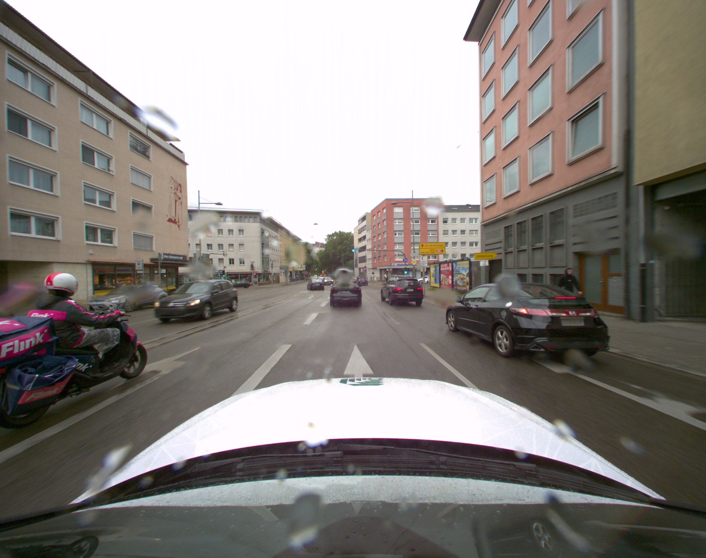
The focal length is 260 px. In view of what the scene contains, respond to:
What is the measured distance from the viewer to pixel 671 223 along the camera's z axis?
311 inches

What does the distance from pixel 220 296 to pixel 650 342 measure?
13965mm

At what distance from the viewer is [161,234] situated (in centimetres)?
2624

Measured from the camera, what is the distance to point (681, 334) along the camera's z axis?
6.29 meters

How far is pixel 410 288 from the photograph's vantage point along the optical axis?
15.1 m

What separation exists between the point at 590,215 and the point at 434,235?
52.9m

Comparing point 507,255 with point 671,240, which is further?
point 507,255

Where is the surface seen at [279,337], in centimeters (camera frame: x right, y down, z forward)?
(-214, 162, 725)

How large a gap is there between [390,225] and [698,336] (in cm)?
5607

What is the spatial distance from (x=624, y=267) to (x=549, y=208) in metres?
4.38

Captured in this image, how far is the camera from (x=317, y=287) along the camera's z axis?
33.2m

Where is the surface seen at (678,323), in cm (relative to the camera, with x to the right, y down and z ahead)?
(893, 126, 737)

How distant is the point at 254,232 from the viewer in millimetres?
55278

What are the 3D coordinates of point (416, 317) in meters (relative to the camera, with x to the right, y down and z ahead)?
(2.38, 1.60, 10.75)

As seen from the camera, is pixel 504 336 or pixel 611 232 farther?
pixel 611 232

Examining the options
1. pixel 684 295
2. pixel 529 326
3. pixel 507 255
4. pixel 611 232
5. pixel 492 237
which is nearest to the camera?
pixel 529 326

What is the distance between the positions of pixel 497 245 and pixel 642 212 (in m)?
8.59

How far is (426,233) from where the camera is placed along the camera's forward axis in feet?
200

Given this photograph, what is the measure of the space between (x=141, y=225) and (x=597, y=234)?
104 ft

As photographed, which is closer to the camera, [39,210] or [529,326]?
[529,326]

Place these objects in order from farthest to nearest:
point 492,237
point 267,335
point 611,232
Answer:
point 492,237 > point 611,232 > point 267,335

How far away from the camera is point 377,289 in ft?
119

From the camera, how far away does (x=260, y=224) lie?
184 feet
